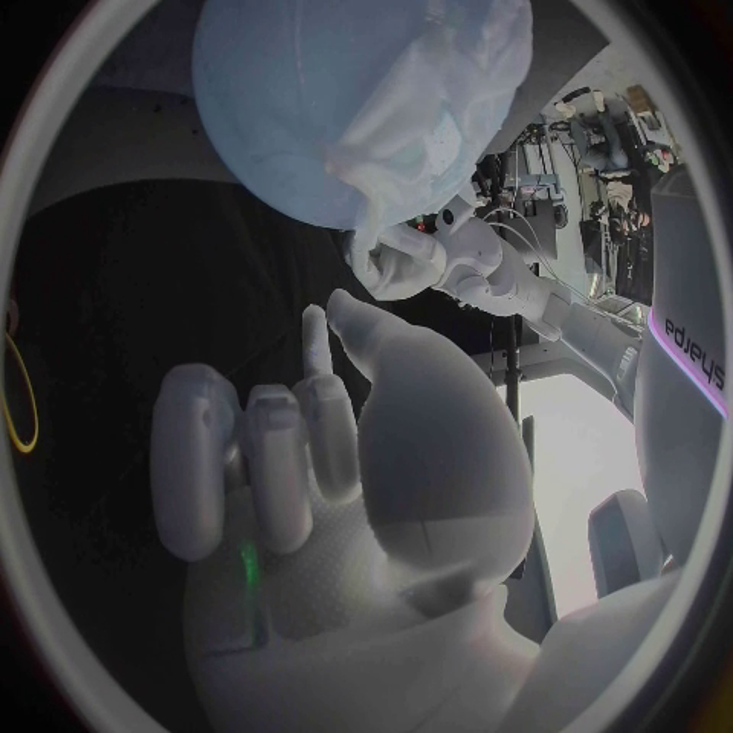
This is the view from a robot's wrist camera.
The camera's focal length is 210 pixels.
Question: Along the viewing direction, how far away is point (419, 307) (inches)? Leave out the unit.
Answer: 119.2

